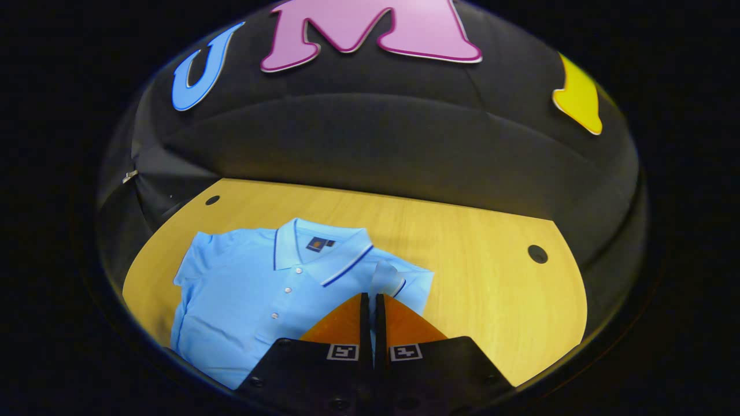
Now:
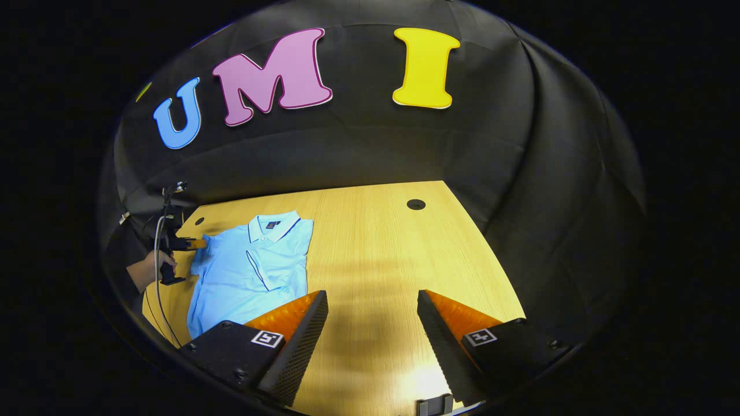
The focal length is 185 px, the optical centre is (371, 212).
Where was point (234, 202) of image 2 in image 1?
[265, 186]
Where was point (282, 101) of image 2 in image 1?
[385, 40]
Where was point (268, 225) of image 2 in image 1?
[312, 243]
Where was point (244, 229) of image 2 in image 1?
[268, 237]
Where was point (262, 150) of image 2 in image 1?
[327, 114]
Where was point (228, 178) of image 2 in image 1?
[263, 150]
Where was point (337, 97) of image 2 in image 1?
[484, 64]
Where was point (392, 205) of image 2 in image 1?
[511, 250]
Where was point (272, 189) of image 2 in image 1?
[326, 180]
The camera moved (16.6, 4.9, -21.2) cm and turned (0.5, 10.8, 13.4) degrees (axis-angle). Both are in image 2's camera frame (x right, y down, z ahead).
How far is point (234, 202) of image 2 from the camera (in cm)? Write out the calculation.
Match in image 1: (265, 186)
Lens distortion: too large to triangulate
Depth ≈ 63.5 cm
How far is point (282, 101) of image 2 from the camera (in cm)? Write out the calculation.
Match in image 1: (385, 40)
Lens distortion: too large to triangulate
Depth ≈ 37.1 cm
